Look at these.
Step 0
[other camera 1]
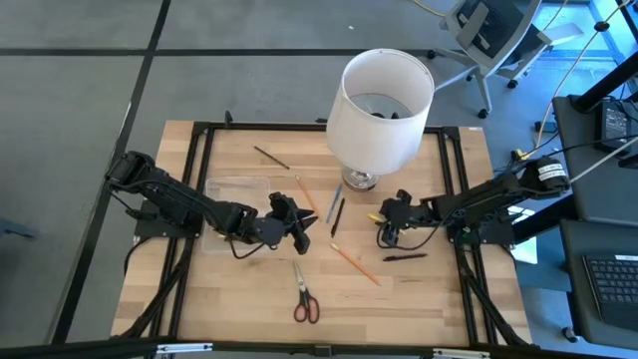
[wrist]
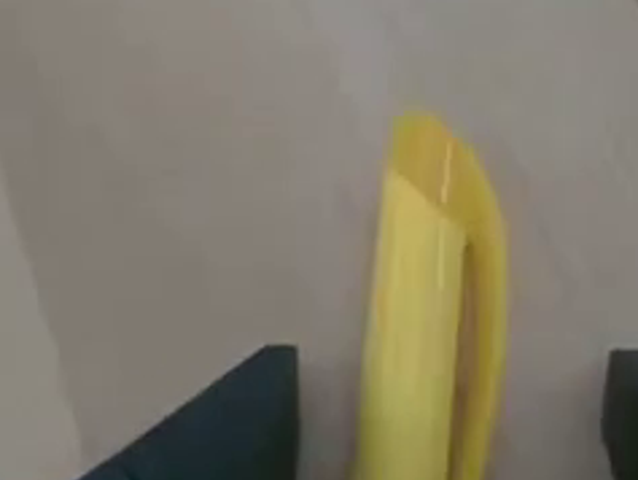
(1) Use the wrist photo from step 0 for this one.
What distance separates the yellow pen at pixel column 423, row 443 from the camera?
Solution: 0.099 m
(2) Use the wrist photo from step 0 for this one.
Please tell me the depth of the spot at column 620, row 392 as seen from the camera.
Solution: 0.100 m
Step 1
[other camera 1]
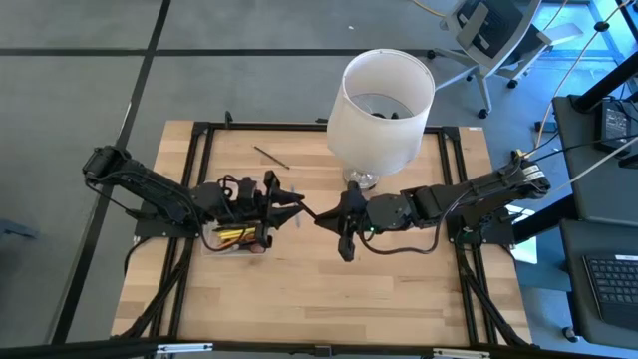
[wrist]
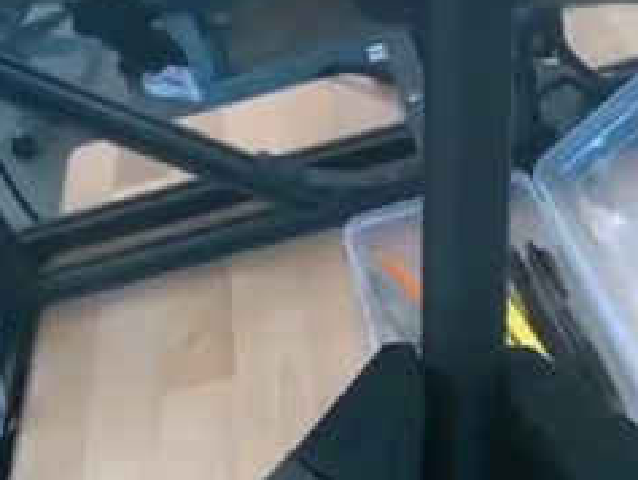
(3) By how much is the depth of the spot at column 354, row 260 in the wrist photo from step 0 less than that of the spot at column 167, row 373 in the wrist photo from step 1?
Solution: 0.444 m
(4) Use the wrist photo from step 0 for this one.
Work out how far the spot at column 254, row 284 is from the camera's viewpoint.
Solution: 0.112 m
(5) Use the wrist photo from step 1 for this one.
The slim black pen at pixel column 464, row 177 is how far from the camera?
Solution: 0.093 m
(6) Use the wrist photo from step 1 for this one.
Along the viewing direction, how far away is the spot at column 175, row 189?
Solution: 0.659 m
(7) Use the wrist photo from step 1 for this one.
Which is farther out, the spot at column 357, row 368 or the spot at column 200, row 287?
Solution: the spot at column 200, row 287
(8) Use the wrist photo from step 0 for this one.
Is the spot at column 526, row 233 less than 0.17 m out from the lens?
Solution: yes
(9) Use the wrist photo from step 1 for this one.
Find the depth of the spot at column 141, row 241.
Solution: 0.635 m
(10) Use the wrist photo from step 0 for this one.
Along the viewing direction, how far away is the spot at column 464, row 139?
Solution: 0.116 m
